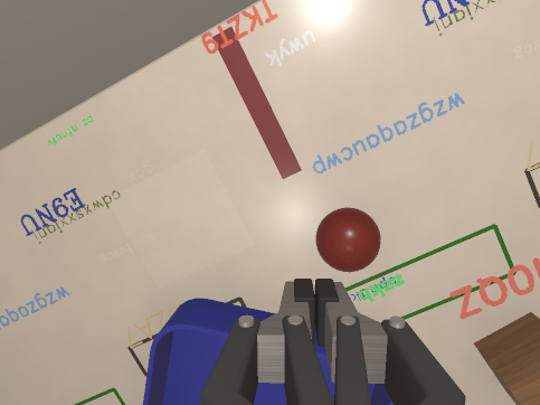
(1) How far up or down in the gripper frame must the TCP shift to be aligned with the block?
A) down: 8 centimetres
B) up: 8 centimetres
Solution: A
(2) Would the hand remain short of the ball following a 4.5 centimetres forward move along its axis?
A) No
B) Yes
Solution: B
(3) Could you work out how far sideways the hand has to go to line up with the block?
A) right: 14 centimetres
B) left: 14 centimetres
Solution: A
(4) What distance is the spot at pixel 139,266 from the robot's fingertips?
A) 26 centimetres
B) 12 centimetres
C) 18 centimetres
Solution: C
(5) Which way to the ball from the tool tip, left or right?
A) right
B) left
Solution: A
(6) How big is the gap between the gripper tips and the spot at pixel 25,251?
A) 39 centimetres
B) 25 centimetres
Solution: B
